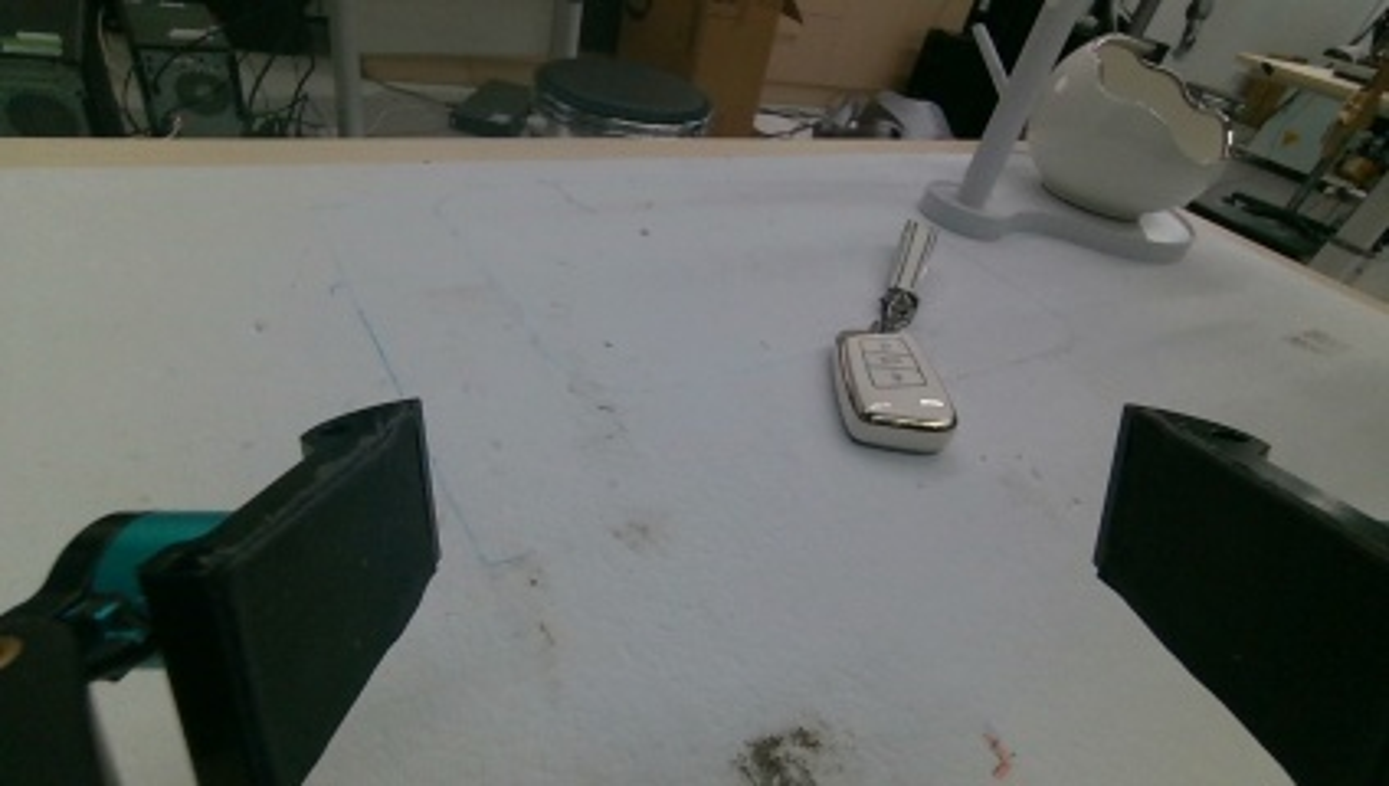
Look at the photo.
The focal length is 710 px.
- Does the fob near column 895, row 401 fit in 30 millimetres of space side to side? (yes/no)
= no
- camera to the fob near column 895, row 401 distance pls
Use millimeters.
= 260
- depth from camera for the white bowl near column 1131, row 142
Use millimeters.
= 461
